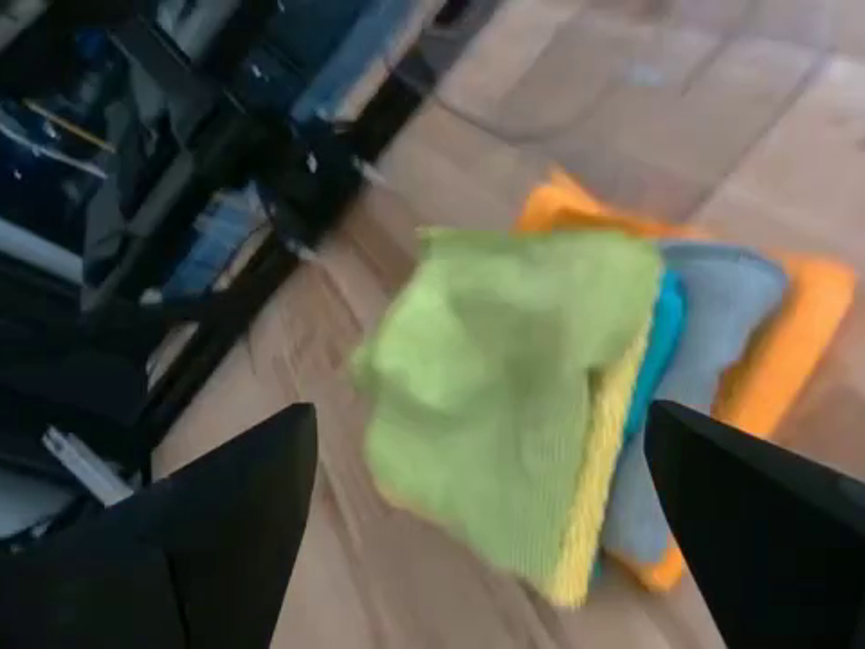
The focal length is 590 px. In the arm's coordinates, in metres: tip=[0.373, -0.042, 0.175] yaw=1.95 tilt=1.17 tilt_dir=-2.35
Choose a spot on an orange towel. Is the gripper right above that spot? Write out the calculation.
Orange towel: at (764, 381)
Going straight down, the gripper lands at: (794, 595)
Offset right in the image ≈ 0.021 m (as if seen from straight overhead; perspective puts the point's pixel left of the landing spot)
Offset up in the image ≈ 0.074 m
Image right, in the arm's axes = (cos(yaw), sin(yaw)) = (cos(1.95), sin(1.95)) = (-0.370, 0.929)
Image up, in the arm's axes = (-sin(yaw), cos(yaw)) = (-0.929, -0.370)
Move = offset right × image right + offset up × image up = 0.021 × (-0.370, 0.929) + 0.074 × (-0.929, -0.370) = (-0.077, -0.008) m
Target = tip + move = (0.373, -0.042) + (-0.077, -0.008) = (0.296, -0.050) m
Distance to move = √((-0.077)² + (-0.008)²) = 0.077 m
Lined up (within 0.02 m)? 0.077 ≥ 0.02, so no
